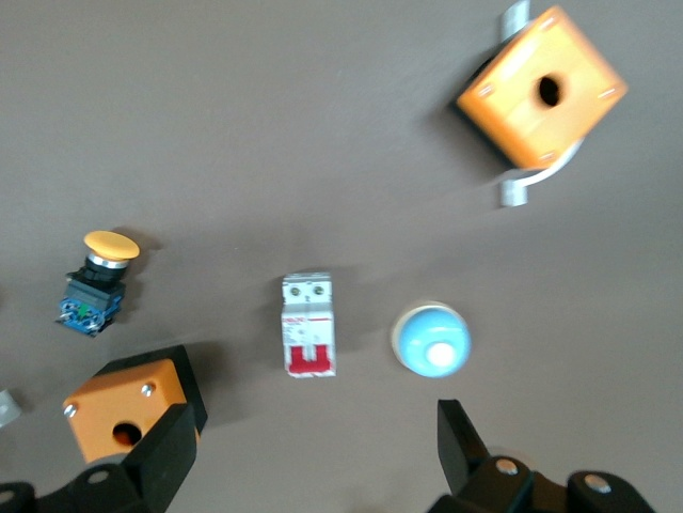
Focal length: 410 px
Is the point at (569, 130) farther from the camera than the point at (160, 168), or is it the other way around?
Options: the point at (160, 168) | the point at (569, 130)
the point at (160, 168)
Is the point at (138, 29) more than 60 cm from where the picture was taken?
Options: Yes | No
No
Depth estimate for the point at (236, 316), please.
Options: 35.8 cm | 25.4 cm | 18.0 cm
35.8 cm
What's the distance to the point at (508, 283) from the camera position?
Options: 36.7 cm | 68.6 cm
36.7 cm
depth of the point at (423, 367)
Options: 338.7 cm | 156.8 cm | 33.6 cm | 72.6 cm
33.6 cm
Range to the point at (50, 230)?
Options: 11.5 cm | 33.5 cm | 19.6 cm | 6.7 cm
33.5 cm
